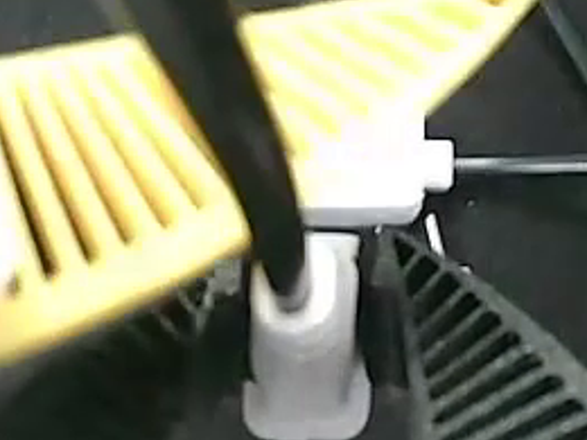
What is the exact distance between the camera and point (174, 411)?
101mm

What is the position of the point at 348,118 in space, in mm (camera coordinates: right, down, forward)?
(5, -9, 93)

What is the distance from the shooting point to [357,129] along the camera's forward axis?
9.3cm

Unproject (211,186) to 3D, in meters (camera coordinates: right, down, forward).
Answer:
(-0.007, -0.003, 0.086)

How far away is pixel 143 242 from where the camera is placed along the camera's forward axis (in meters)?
0.081

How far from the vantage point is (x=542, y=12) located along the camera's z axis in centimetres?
26.3

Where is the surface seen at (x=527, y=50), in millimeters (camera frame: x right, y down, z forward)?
(61, -44, 260)

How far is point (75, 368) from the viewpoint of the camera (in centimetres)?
10.5

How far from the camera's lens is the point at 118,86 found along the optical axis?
0.087 metres

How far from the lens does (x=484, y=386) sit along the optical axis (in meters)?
0.101

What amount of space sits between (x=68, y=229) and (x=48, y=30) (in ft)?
0.688

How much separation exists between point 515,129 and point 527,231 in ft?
0.087

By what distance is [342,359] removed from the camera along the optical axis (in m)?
0.116

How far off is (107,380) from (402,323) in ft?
0.103

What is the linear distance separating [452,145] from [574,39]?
0.139 ft

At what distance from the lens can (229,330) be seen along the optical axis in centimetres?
11.7
